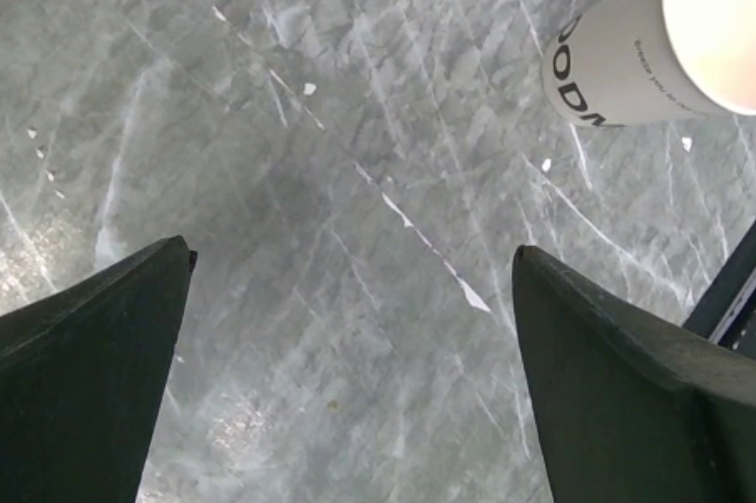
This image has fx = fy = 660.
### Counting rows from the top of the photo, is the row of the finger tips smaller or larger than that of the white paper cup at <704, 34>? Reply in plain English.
The row number is larger for the finger tips.

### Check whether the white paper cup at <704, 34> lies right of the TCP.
Yes

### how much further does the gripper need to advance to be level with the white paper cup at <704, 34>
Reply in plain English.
It's 0.172 m.

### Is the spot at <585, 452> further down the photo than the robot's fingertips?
Yes.

